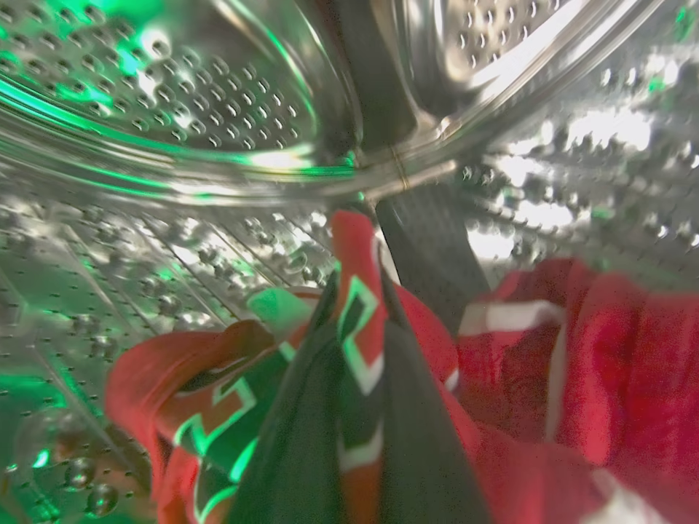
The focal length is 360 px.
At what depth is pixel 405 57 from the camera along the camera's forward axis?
256 millimetres

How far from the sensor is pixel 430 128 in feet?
1.02

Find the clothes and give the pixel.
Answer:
(668, 378)

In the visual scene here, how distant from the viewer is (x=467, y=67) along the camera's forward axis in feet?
0.88

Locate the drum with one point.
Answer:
(121, 239)

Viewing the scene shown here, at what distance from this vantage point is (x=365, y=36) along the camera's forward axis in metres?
0.24

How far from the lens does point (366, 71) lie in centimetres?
26.5

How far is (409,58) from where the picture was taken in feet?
0.84

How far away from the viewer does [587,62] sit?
0.842 feet

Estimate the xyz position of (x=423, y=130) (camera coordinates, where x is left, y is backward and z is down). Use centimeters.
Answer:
(-6.5, -31.2, -11.6)

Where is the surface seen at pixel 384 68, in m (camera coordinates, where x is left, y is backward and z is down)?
(-0.026, -0.263, -0.145)

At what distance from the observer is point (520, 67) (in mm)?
269
